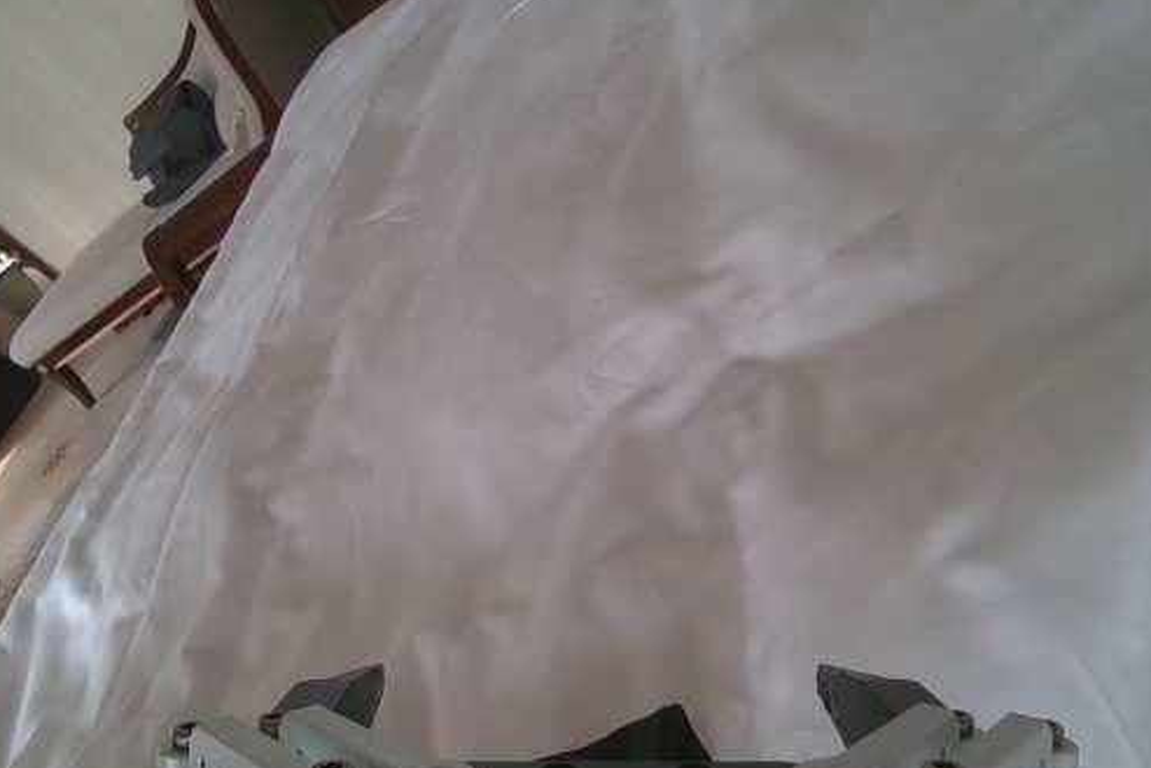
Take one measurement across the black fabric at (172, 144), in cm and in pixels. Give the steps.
Real span: about 36.7 cm
Edge pixels: (141, 176), (214, 104)
Span in pixels = sqrt((214 - 141)^2 + (176 - 104)^2) = 103 px
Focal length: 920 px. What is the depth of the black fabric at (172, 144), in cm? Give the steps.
Distance from the camera = focal length * real span / span in pixels = 920 * 36.7 / 103 = 327.8 cm
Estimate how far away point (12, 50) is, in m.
3.476
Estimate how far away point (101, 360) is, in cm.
406.5
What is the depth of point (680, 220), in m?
0.464
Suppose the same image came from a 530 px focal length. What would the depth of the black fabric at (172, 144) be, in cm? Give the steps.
Distance from the camera = focal length * real span / span in pixels = 530 * 36.7 / 103 = 188.8 cm
